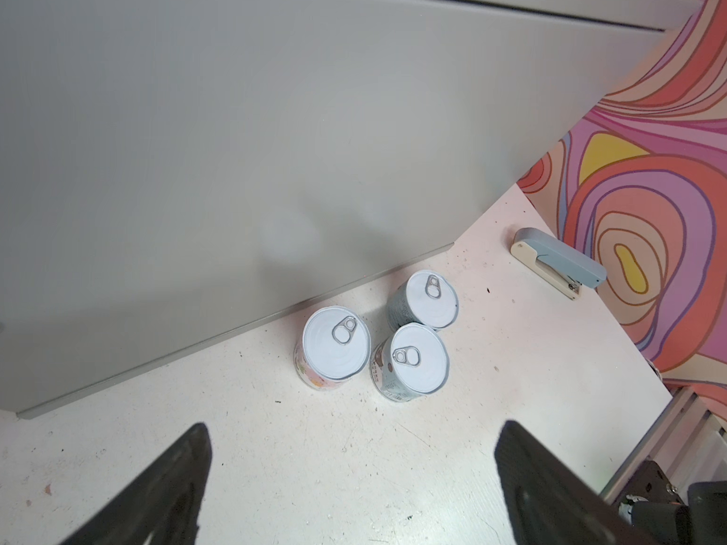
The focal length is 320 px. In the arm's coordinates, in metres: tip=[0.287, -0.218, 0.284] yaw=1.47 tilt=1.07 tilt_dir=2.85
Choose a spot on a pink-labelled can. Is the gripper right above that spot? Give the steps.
Pink-labelled can: at (333, 345)
Spot straight below the gripper: (259, 469)
Offset right in the image ≈ 0.054 m
Offset up in the image ≈ 0.102 m
Image right, in the arm's axes = (cos(yaw), sin(yaw)) = (cos(1.47), sin(1.47)) = (0.101, 0.995)
Image up, in the arm's axes = (-sin(yaw), cos(yaw)) = (-0.995, 0.101)
Move = offset right * image right + offset up * image up = 0.054 * (0.101, 0.995) + 0.102 * (-0.995, 0.101) = (-0.096, 0.064) m
Goal = tip + move = (0.287, -0.218) + (-0.096, 0.064) = (0.191, -0.154) m
Distance to move = sqrt((-0.096)^2 + 0.064^2) = 0.115 m
Lined up (within 0.02 m)? 0.115 >= 0.02, so no
